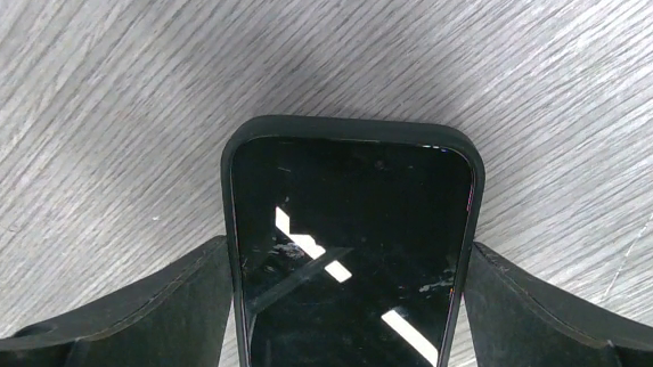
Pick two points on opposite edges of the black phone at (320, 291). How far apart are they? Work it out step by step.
Physical size ≈ 7.4 cm
Edges: (233, 286), (460, 299)
Apparent size = √((460 − 233)² + (299 − 286)²) = 227 px
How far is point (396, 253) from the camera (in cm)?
13.8
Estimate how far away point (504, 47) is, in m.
0.122
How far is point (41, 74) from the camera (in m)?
0.139
